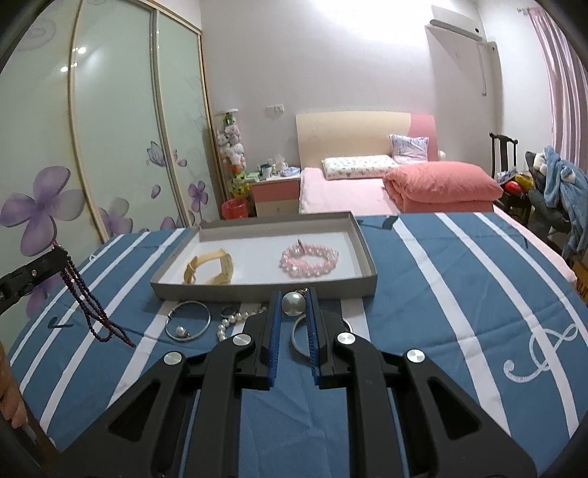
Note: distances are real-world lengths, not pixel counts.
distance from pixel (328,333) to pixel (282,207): 2.05 meters
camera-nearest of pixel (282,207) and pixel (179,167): Pixel (179,167)
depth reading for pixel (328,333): 0.08 meters
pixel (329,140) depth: 2.03 meters
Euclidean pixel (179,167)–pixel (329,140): 1.39 meters
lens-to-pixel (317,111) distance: 1.97 meters
